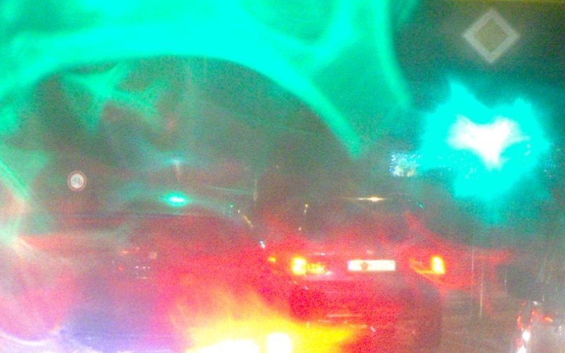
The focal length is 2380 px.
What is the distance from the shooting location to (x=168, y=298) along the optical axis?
797cm

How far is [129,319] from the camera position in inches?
312

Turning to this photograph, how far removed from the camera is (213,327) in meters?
7.97

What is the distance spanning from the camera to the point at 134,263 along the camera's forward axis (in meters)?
8.00

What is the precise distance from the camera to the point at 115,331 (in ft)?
26.0

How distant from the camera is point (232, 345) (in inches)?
313

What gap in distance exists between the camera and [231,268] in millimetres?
7981
